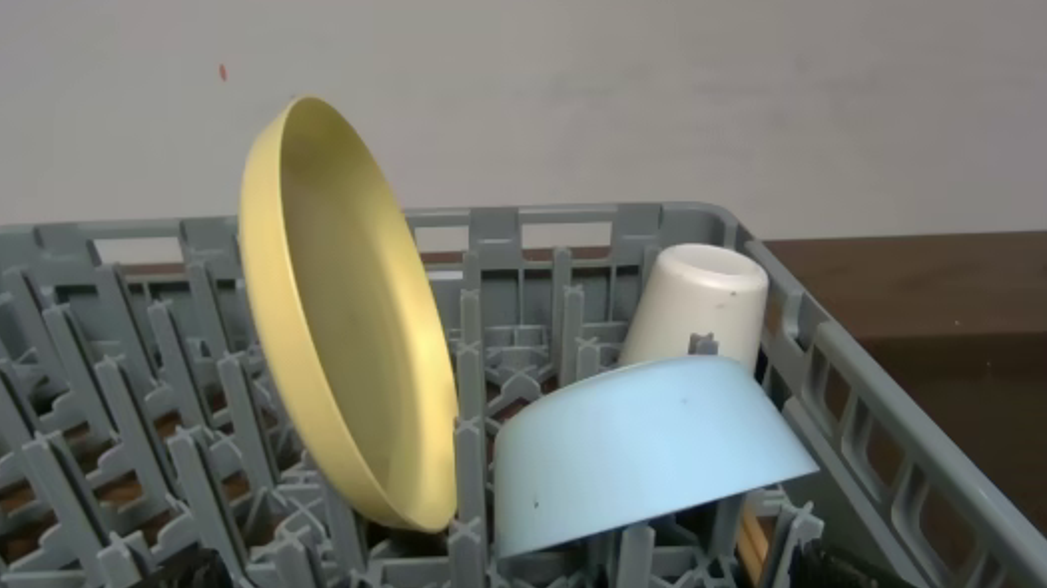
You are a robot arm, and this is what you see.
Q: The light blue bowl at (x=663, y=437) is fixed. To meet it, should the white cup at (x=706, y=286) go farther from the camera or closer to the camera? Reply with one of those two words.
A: closer
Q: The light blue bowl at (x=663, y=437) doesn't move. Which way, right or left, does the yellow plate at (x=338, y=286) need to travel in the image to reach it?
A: right
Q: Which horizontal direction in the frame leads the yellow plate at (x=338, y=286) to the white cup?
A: right
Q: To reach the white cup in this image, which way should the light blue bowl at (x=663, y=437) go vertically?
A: up
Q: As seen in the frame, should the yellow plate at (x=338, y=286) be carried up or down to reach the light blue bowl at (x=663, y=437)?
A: down
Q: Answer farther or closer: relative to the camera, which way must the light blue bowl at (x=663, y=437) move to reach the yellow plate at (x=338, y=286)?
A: farther
